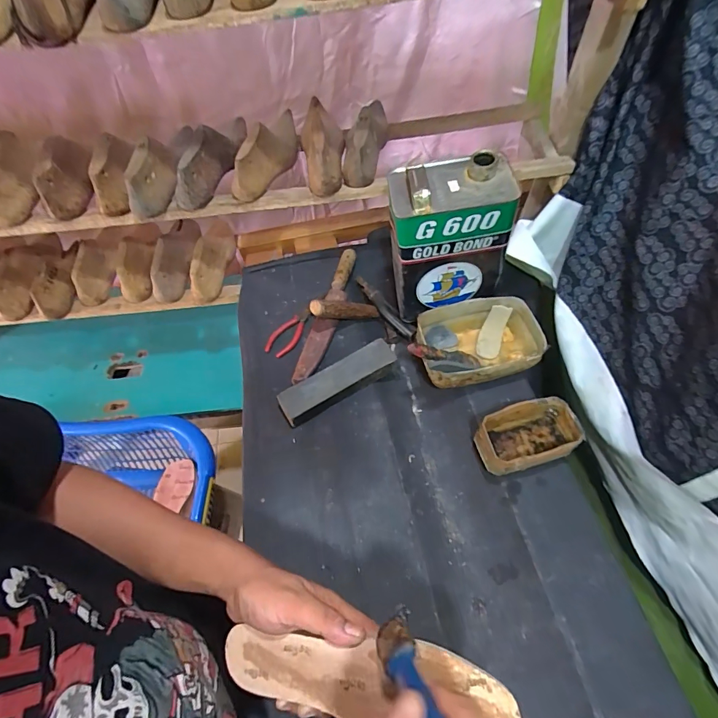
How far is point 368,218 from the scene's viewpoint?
0.845 m

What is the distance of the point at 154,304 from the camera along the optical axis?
0.797 meters

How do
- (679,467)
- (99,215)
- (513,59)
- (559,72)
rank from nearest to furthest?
(679,467)
(99,215)
(559,72)
(513,59)

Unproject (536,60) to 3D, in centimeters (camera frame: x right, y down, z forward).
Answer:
(37.1, -62.6, 82.3)

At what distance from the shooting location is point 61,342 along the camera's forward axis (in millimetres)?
1024

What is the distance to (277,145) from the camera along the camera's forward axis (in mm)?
657

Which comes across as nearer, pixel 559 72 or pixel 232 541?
pixel 232 541

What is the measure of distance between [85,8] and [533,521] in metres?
0.808

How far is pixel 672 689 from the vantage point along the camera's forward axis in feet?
1.386

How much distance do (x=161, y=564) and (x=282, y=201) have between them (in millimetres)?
529

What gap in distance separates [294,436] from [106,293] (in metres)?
0.514

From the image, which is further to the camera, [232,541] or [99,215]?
[99,215]

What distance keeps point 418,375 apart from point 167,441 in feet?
2.183

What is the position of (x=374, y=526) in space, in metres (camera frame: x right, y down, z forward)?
(0.020, 0.226, 0.531)

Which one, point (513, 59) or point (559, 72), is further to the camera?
point (513, 59)

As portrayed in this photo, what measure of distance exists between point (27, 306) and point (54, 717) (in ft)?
2.658

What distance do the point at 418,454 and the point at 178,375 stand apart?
0.685 m

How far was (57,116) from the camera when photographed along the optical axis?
2.604ft

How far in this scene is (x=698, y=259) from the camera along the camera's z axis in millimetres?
519

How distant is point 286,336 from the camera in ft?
2.308

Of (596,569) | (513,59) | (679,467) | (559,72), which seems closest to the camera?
(596,569)

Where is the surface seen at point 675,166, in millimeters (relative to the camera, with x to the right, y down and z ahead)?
(416, -253, 517)

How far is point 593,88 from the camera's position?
1.945 feet
